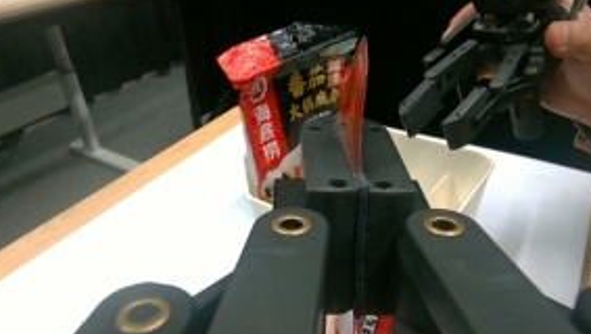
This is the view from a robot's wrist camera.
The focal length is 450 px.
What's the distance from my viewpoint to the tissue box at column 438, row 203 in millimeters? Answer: Not in frame
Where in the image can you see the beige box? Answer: column 452, row 170
